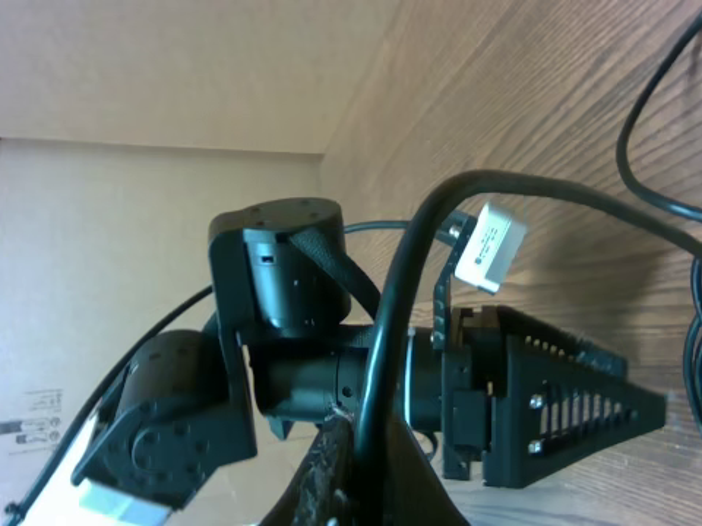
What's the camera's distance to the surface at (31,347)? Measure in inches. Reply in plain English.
Relative to the camera, the surface at (31,347) sits at a depth of 35.0 in.
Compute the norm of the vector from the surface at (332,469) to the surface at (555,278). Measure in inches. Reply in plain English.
The surface at (332,469) and the surface at (555,278) are 12.2 in apart.
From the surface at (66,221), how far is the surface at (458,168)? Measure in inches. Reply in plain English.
The distance from the surface at (66,221) to the surface at (458,168) is 31.4 in.
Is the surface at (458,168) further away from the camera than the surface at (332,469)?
yes
